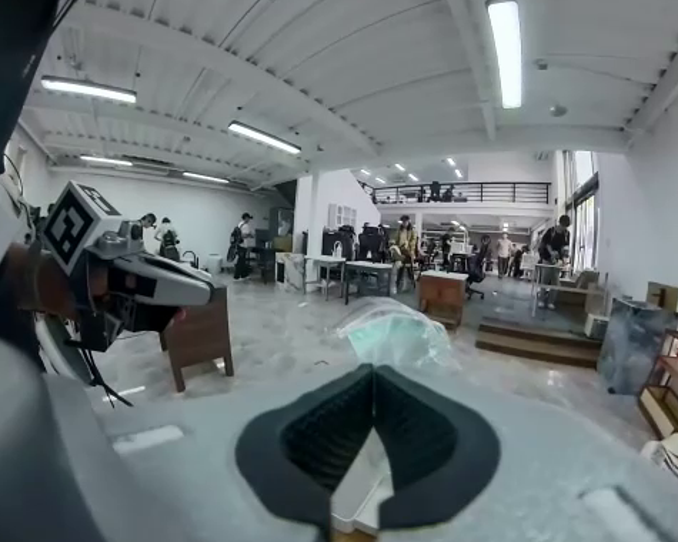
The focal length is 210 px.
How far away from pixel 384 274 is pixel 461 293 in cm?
138.8

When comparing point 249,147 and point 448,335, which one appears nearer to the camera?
point 448,335

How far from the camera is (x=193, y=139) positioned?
3.437m

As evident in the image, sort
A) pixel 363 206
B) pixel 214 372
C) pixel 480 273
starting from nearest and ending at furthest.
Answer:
pixel 214 372
pixel 480 273
pixel 363 206

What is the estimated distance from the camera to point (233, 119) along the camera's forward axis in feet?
9.170

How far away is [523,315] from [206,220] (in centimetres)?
738.7

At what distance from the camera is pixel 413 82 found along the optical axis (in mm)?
1744

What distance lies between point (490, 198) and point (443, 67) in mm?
4065

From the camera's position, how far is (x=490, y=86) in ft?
4.451

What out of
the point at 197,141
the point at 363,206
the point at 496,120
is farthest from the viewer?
the point at 363,206

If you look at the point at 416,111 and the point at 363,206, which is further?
the point at 363,206

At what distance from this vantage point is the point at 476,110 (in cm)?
194.0

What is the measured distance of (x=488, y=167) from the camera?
419.2cm

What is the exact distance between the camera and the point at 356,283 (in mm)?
4161

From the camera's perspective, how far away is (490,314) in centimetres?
269.9

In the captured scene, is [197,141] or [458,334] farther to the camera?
[197,141]

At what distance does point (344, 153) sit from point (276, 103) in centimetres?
181.7

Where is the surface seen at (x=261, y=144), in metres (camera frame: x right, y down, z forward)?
(-1.541, -2.391, 3.733)

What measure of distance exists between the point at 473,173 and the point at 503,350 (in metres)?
4.546

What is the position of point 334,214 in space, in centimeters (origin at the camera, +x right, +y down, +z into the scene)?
(-12.4, -142.9, 537.5)

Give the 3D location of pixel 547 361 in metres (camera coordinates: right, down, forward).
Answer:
(2.225, 1.048, 1.628)

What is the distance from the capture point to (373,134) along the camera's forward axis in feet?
10.129

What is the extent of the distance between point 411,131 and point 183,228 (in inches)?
232.85
